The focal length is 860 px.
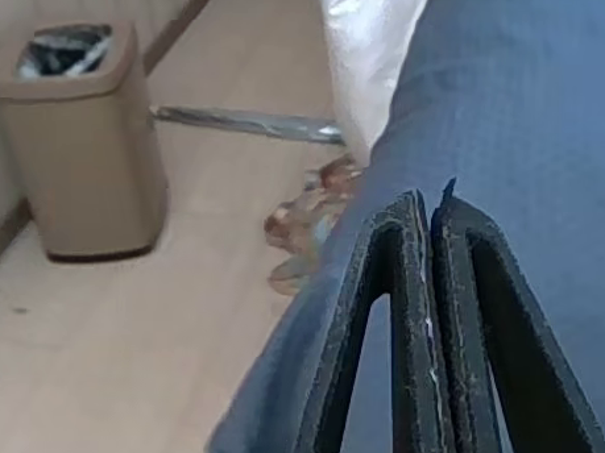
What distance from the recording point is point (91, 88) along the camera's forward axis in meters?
1.253

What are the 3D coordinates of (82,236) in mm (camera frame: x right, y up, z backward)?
(-361, -17, -1444)

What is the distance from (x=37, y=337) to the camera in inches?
53.65

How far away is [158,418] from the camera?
1224mm

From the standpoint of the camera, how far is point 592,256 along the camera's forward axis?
12.81 inches

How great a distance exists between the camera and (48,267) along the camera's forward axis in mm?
1483

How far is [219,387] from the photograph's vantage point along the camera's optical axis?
1251mm

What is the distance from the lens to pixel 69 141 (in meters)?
1.316

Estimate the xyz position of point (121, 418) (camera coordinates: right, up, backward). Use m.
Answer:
(-0.255, -0.273, -1.231)

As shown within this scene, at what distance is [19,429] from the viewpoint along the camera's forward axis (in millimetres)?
1235

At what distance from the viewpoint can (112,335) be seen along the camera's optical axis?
1351 mm

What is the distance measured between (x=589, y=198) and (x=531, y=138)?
4.5 centimetres

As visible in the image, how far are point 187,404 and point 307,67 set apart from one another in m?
0.893

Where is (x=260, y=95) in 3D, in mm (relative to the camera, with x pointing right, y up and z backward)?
(-86, 273, -1820)
